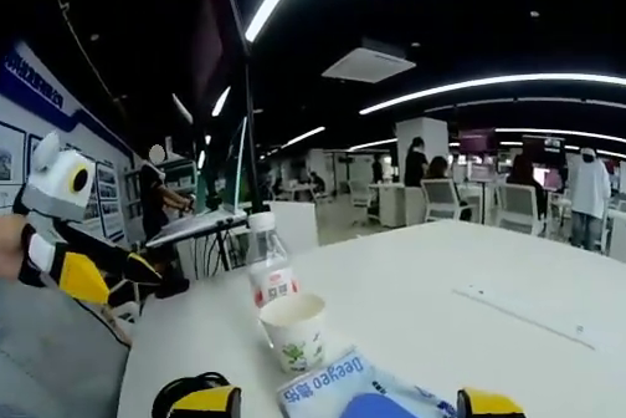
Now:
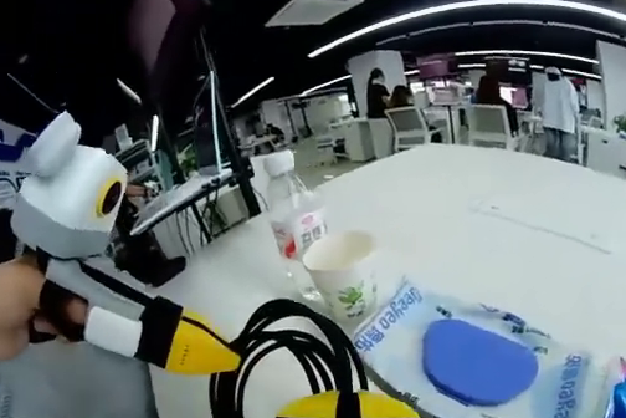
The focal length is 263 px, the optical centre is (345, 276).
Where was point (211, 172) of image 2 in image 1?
[231, 210]
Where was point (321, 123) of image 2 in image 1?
[361, 182]
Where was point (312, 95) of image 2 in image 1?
[358, 152]
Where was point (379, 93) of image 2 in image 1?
[419, 161]
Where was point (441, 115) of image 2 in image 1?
[475, 191]
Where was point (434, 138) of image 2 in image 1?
[463, 214]
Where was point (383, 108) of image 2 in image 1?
[419, 177]
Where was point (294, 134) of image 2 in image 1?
[335, 188]
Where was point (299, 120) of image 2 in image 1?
[343, 174]
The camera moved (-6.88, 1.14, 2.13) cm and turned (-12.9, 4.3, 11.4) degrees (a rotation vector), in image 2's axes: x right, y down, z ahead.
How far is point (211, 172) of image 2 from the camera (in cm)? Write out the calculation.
Match in image 1: (231, 210)
Lens distortion: too large to triangulate
Estimated depth ≈ 54.1 cm
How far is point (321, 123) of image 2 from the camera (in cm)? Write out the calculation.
Match in image 1: (361, 182)
Lens distortion: too large to triangulate
Estimated depth ≈ 478.5 cm
